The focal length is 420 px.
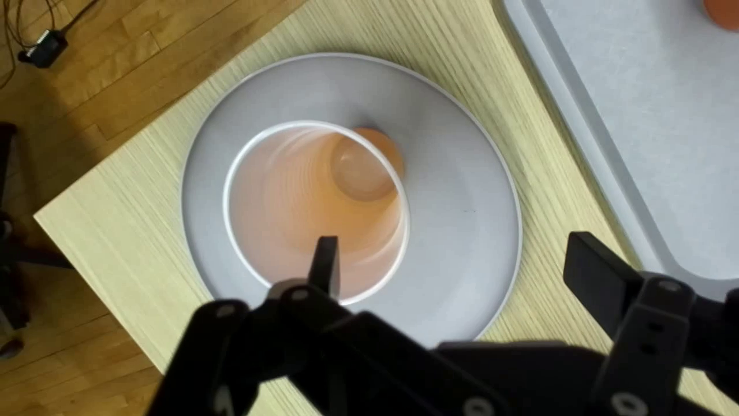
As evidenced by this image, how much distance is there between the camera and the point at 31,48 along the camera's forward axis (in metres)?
1.141

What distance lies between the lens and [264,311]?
117mm

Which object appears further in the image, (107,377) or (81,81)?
(107,377)

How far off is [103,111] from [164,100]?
0.656ft

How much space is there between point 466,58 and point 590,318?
0.212 m

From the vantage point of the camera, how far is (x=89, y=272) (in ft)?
1.335

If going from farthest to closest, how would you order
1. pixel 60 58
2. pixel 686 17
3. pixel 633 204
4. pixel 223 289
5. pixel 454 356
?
pixel 60 58, pixel 223 289, pixel 633 204, pixel 686 17, pixel 454 356

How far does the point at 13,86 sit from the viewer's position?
1.225 m

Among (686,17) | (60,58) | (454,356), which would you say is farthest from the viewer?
(60,58)

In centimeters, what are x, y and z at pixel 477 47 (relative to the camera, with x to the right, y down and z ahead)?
(6.8, -10.4, 27.5)

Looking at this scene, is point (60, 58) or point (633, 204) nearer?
point (633, 204)

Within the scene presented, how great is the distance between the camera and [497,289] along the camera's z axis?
1.040 ft

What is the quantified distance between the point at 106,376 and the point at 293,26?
1640mm

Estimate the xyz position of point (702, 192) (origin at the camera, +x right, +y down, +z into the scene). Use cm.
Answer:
(21.4, -1.1, 27.5)

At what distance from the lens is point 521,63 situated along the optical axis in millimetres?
273

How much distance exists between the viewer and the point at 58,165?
1.278 meters

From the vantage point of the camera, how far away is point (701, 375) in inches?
12.42

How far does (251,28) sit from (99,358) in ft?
4.039

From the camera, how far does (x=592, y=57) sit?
0.263 m

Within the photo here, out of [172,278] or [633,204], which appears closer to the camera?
[633,204]

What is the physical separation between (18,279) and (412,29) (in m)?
1.713

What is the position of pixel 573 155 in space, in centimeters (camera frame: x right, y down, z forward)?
(13.5, -3.5, 28.4)

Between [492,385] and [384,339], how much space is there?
0.024 meters
